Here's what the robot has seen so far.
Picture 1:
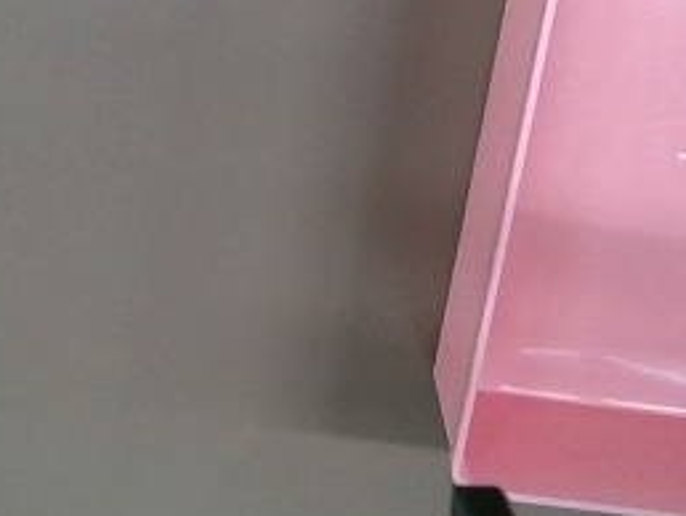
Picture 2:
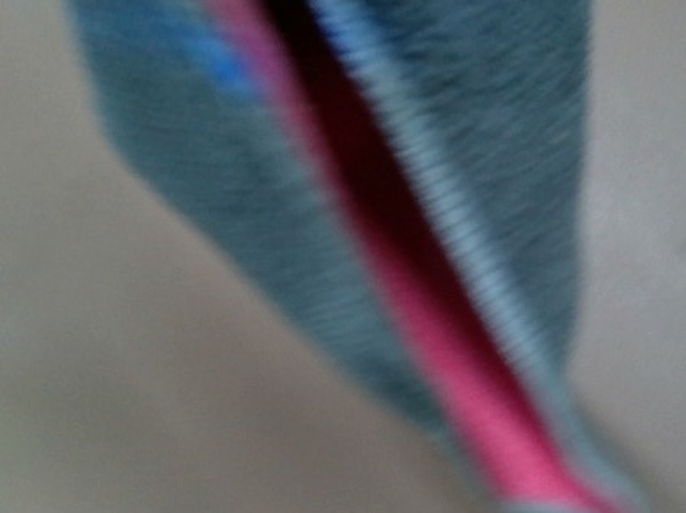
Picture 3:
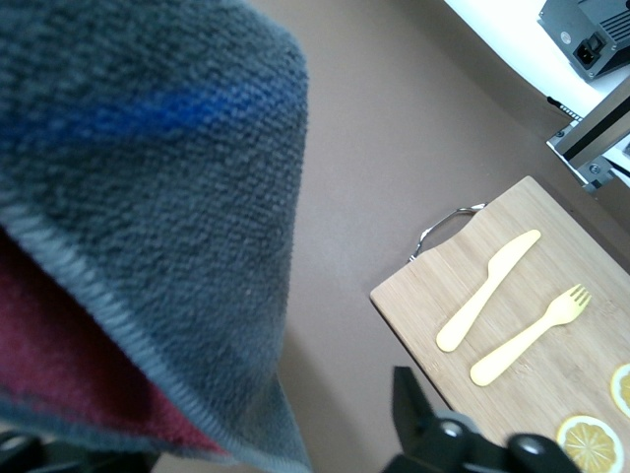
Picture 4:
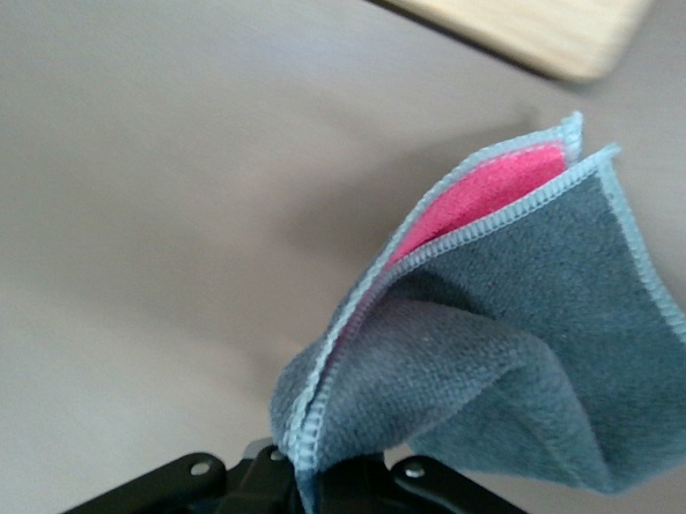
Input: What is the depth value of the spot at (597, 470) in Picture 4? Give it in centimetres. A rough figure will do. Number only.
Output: 18
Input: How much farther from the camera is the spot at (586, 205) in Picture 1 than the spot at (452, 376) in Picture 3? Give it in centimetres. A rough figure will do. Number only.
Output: 19
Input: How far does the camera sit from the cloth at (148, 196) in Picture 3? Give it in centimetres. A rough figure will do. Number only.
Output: 7
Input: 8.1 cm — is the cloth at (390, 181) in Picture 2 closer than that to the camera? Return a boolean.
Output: false
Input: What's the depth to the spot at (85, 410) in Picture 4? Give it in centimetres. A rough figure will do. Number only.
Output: 24
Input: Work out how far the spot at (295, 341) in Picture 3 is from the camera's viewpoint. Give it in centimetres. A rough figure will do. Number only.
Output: 43
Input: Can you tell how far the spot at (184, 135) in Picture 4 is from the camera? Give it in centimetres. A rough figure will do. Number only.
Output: 18
